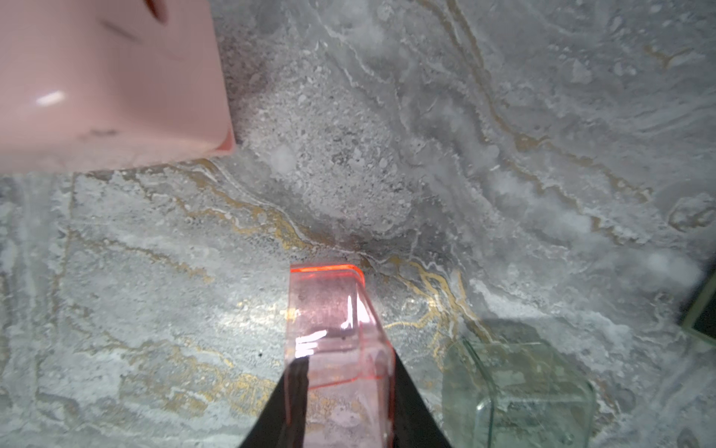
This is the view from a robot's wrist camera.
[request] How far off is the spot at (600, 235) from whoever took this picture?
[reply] roughly 121 millimeters
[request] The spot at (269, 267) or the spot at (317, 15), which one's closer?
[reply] the spot at (317, 15)
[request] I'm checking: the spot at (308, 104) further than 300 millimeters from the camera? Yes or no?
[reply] no
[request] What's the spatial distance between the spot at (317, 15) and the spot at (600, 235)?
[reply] roughly 163 millimeters
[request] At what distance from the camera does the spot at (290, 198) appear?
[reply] roughly 121 millimeters
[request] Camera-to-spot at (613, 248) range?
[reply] roughly 122 millimeters
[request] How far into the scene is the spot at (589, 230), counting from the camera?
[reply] roughly 121 millimeters
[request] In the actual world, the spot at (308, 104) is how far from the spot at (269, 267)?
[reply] roughly 76 millimeters
